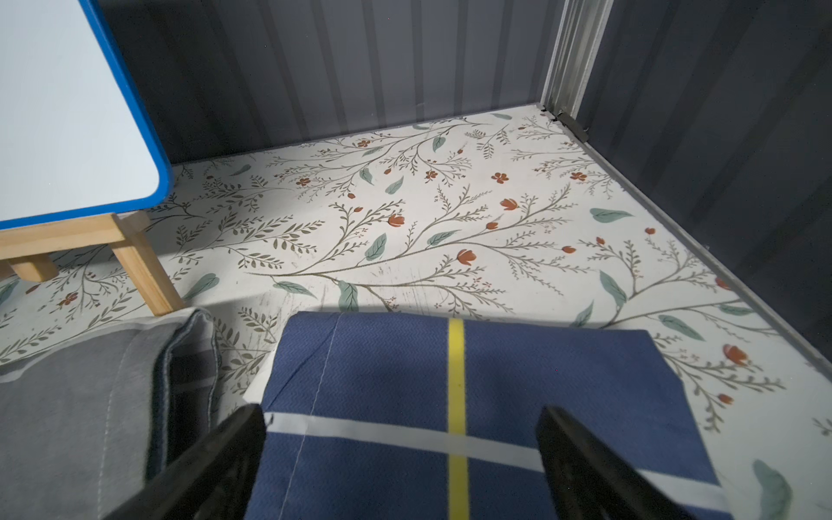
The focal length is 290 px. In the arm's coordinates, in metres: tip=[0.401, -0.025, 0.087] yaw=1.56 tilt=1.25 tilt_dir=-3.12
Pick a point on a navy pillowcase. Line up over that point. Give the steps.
Navy pillowcase: pixel (405, 368)
Spot straight below the gripper: (418, 471)
Error right in the picture: about -0.007 m
Error up in the picture: about 0.048 m
Picture right, in the arm's axes = (cos(yaw), sin(yaw)) = (cos(1.56), sin(1.56)) = (0.011, 1.000)
Picture up, in the arm's axes = (-sin(yaw), cos(yaw)) = (-1.000, 0.011)
Move = error right * picture right + error up * picture up = -0.007 * (0.011, 1.000) + 0.048 * (-1.000, 0.011) = (-0.048, -0.006) m
New position = tip + move = (0.401, -0.025) + (-0.048, -0.006) = (0.353, -0.031) m
Length of the move = sqrt((-0.048)^2 + (-0.006)^2) = 0.048 m
Lined up to begin with (within 0.02 m)? 0.048 >= 0.02, so no
